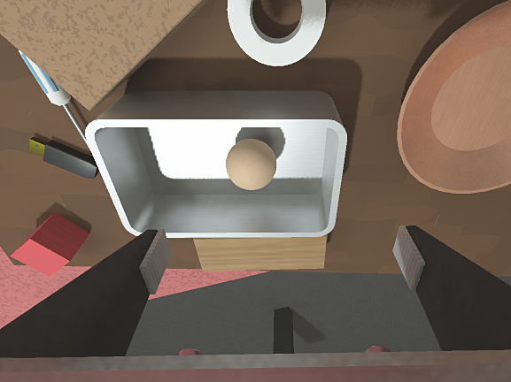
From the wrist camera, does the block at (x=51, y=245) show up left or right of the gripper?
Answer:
left
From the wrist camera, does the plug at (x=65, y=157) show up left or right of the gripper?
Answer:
left
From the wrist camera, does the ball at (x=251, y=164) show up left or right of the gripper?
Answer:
left
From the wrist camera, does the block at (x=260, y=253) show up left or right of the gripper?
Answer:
left
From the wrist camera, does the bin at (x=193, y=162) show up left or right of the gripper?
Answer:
left
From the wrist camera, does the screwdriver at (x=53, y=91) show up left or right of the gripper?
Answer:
left
